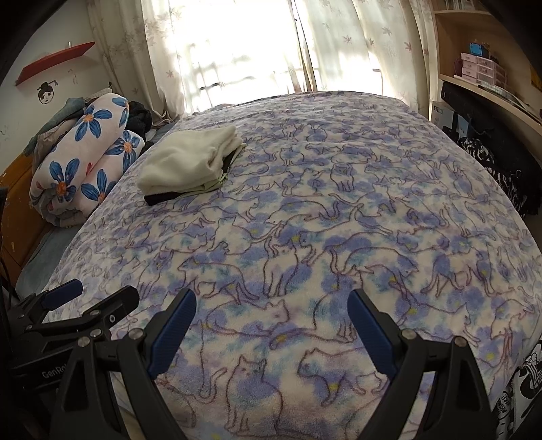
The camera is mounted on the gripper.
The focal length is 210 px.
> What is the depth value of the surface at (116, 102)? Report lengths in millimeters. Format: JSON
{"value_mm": 646}
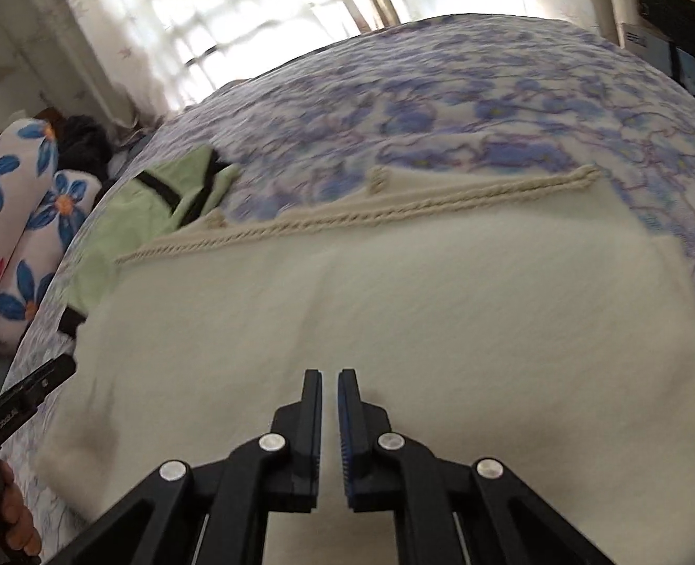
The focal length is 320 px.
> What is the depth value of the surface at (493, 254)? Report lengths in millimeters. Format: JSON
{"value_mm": 193}
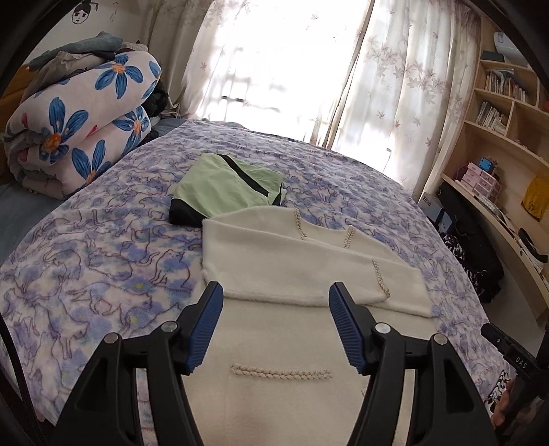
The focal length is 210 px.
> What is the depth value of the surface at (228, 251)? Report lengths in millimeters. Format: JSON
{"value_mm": 415}
